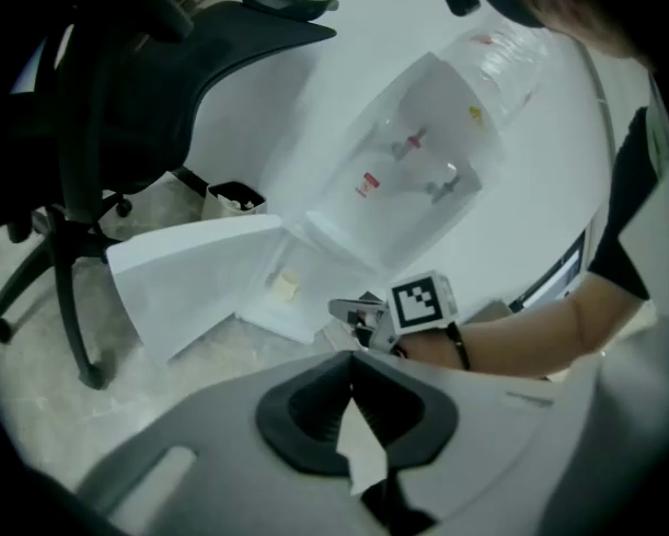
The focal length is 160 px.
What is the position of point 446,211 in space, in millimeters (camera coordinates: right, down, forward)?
(230, -120, 292)

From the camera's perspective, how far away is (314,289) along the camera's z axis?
1.663 feet

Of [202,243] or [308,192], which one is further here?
[308,192]

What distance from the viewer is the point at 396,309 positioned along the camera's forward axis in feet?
0.653

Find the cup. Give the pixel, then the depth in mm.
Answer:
(285, 283), 516 mm

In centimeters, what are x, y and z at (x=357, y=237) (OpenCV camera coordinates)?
(4.8, -6.4, 34.0)

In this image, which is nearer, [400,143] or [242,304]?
[400,143]

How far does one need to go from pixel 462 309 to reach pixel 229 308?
1.449m

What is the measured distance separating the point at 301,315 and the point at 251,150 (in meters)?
0.714

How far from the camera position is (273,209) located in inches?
28.83

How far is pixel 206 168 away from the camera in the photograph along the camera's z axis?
61.0cm

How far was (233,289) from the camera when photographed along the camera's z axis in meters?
0.329

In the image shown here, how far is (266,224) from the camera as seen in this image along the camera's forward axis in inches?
11.11

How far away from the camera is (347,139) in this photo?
227 millimetres

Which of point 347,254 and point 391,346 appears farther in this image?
point 347,254

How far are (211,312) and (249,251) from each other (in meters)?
0.178

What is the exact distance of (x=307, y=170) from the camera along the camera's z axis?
0.639 m

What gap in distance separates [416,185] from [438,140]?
0.300 ft
